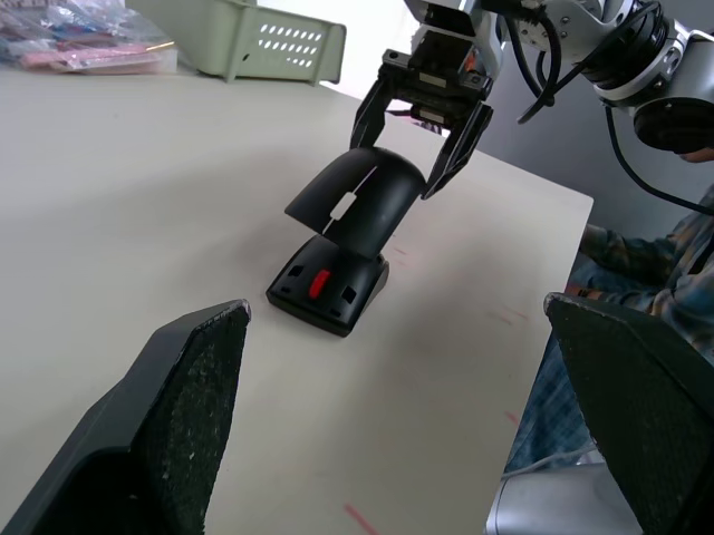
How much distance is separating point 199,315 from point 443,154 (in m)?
0.250

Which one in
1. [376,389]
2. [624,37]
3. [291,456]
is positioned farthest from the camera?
[624,37]

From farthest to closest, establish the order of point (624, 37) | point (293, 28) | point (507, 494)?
1. point (293, 28)
2. point (507, 494)
3. point (624, 37)

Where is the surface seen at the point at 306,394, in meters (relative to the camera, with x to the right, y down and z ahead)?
(-0.026, 0.058, 0.211)

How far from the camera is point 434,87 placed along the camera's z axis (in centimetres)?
30.1

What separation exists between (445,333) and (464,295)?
0.198 ft

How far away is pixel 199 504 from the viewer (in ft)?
0.238

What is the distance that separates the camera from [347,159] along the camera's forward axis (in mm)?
278

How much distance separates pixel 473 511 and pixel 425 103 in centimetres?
25.9

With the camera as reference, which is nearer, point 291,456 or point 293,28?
point 291,456

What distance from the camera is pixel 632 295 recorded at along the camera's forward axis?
900 mm

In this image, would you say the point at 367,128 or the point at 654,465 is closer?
the point at 654,465

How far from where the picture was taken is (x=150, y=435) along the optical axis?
0.188 feet

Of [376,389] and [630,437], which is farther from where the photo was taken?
[376,389]

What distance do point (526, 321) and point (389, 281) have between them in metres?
0.108

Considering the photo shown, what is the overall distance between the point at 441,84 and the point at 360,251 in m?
0.133

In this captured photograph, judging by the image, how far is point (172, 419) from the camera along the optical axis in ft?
0.205

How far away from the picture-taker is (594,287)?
1020 millimetres

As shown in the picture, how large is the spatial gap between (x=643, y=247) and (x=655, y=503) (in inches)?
42.08

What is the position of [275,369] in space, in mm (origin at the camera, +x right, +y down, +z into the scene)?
(-42, 48, 219)

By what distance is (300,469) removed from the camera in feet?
0.579

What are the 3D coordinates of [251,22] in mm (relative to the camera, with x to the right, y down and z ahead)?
(-164, -380, 652)

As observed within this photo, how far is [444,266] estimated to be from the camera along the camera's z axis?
1.204 ft
